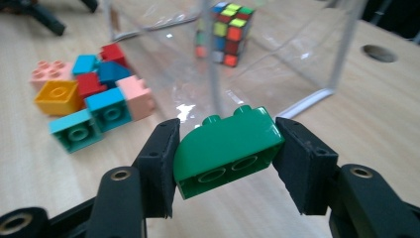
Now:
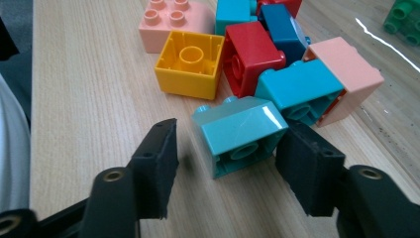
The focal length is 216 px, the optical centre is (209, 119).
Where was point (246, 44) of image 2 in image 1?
[83, 83]
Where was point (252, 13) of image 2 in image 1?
[94, 67]
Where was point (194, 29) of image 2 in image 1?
[65, 78]
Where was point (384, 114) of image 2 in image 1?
[172, 111]
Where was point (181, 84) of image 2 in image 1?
[52, 108]
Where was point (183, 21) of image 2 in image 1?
[58, 74]
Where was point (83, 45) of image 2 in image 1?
out of view
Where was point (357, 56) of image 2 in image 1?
[138, 83]
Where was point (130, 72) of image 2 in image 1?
[26, 106]
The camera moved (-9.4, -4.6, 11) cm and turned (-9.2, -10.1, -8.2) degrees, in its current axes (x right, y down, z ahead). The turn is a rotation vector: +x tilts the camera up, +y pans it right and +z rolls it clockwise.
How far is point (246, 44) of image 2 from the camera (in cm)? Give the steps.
Same point in image 1: (83, 83)
Lens distortion: small
Corrected for the turn = (83, 83) rotated by (9.2, 10.1, 8.2) degrees = (134, 36)
Shift in x = 134 - 246 = -112 px
Pixels from centre = 134 - 209 = -75 px
Depth = (focal length · move right - pixels from centre · move ahead) / shift = (216 · (-9.4) - (-75) · 11) / (-112) = (-2030.4 - (-825)) / (-112) = -1205.4 / (-112) = 10.8 cm
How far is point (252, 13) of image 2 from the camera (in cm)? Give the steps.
Same point in image 1: (94, 67)
Lens distortion: small
Corrected for the turn = (94, 67) rotated by (9.2, 10.1, 8.2) degrees = (145, 20)
Shift in x = 145 - 252 = -107 px
Pixels from centre = 145 - 209 = -64 px
Depth = (focal length · move right - pixels from centre · move ahead) / shift = (216 · (-9.4) - (-64) · 11) / (-107) = (-2030.4 - (-704)) / (-107) = -1326.4 / (-107) = 12.4 cm
